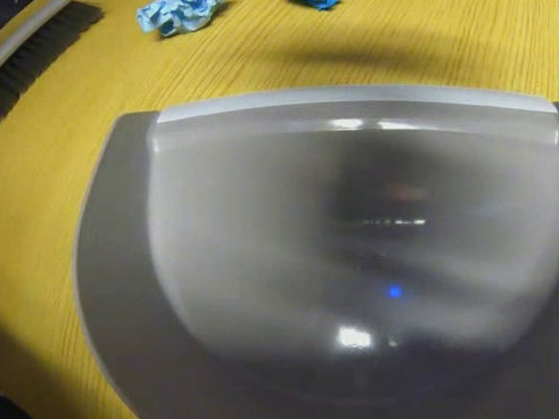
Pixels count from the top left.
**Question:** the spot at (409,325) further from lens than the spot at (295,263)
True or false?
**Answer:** false

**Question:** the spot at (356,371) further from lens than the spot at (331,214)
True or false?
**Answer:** false

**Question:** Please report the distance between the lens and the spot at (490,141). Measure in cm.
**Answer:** 14

